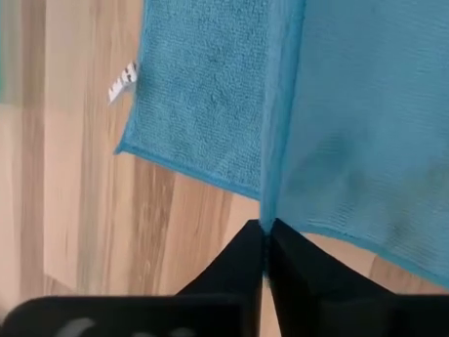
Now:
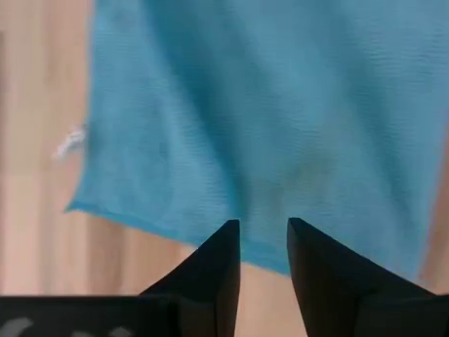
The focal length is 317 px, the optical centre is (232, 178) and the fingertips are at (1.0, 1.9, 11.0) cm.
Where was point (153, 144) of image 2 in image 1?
[211, 91]
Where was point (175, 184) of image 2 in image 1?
[233, 135]
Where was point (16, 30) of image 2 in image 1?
out of view
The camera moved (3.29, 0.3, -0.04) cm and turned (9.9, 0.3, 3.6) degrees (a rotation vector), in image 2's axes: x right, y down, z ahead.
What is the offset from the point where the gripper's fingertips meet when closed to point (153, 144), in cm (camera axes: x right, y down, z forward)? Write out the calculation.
Same point in image 1: (211, 91)
Lens distortion: small
Corrected for the turn = (211, 91) rotated by (-9.9, -0.3, -3.6) degrees = (206, 149)
Disparity in x = 206 - 153 = 53 px
Pixels from centre = 206 - 232 = -26 px
Depth = (focal length * move right - pixels from centre * move ahead) / disparity = (317 * 3.29 - (-26) * (-0.04)) / 53 = (1042.93 - 1.04) / 53 = 1041.89 / 53 = 19.7 cm
Right of the camera = (x - centre x) * depth / focal length = (153 - 232) * 19.7 / 317 = -4.9 cm
Down from the camera = (y - centre y) * depth / focal length = (144 - 178) * 19.7 / 317 = -2.1 cm
Offset = (right, down, depth) - fingertips = (-4.9, -2.1, 19.7) - (1.0, 1.9, 11.0) = (-5.9, -4.0, 8.7) cm
Between the fingers? no
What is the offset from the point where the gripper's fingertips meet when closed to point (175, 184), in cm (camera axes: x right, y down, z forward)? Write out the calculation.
Same point in image 1: (233, 135)
Lens distortion: small
Corrected for the turn = (233, 135) rotated by (-9.9, -0.3, -3.6) degrees = (230, 190)
Disparity in x = 230 - 175 = 55 px
Pixels from centre = 230 - 232 = -2 px
Depth = (focal length * move right - pixels from centre * move ahead) / disparity = (317 * 3.29 - (-2) * (-0.04)) / 55 = (1042.93 - 0.08) / 55 = 1042.85 / 55 = 19.0 cm
Right of the camera = (x - centre x) * depth / focal length = (175 - 232) * 19.0 / 317 = -3.4 cm
Down from the camera = (y - centre y) * depth / focal length = (184 - 178) * 19.0 / 317 = 0.4 cm
Offset = (right, down, depth) - fingertips = (-3.4, 0.4, 19.0) - (1.0, 1.9, 11.0) = (-4.4, -1.5, 8.0) cm
Between the fingers? no
